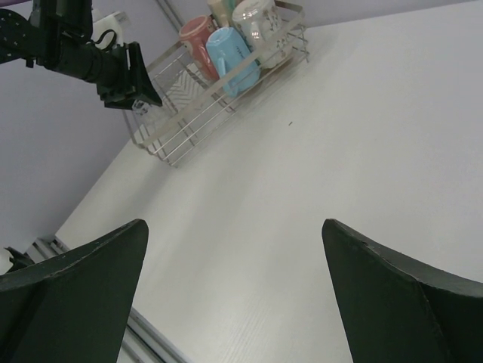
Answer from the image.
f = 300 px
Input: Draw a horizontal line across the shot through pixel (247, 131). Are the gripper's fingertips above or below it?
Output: below
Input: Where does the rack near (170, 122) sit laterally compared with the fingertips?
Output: 12.5 cm left
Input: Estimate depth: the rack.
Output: 54.0 cm
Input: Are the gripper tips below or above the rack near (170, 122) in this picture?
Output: below
